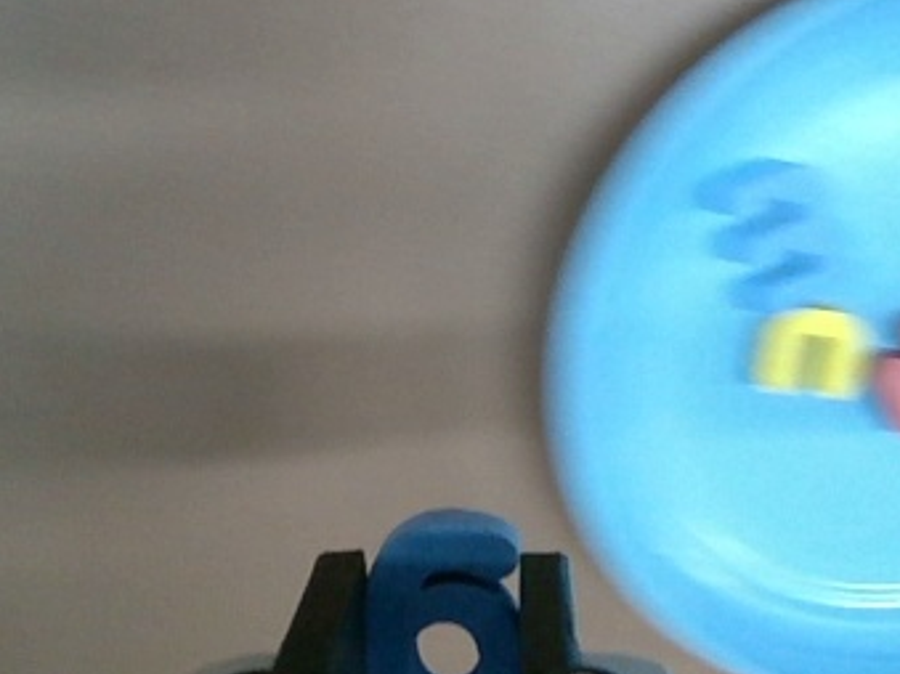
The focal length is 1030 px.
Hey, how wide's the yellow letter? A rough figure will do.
about 2 centimeters
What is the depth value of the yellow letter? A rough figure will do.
about 26 centimeters
